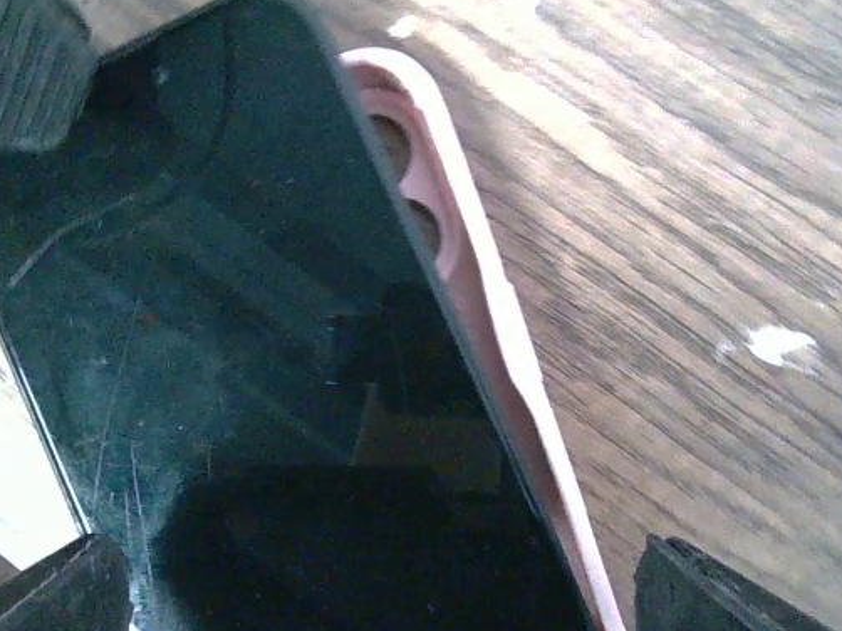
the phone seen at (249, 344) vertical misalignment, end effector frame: Up: 2.6 centimetres
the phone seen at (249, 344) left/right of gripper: Left
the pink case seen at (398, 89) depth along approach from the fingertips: 6.1 centimetres
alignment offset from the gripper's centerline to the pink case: Right: 0.3 centimetres / up: 6.2 centimetres
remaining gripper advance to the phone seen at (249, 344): 2.4 centimetres
